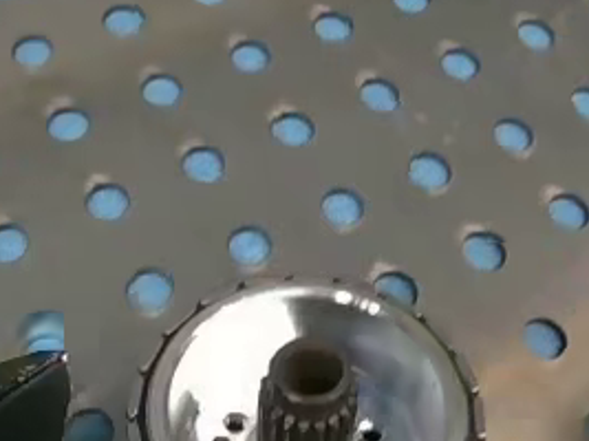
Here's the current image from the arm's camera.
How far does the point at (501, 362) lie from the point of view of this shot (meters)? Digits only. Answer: 0.124
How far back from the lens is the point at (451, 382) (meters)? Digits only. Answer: 0.093
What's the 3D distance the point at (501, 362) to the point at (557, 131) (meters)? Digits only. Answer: 0.045
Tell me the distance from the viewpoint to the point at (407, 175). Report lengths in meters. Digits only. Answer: 0.140
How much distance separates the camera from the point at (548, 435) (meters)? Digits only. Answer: 0.118
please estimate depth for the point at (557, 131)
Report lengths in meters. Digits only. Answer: 0.148
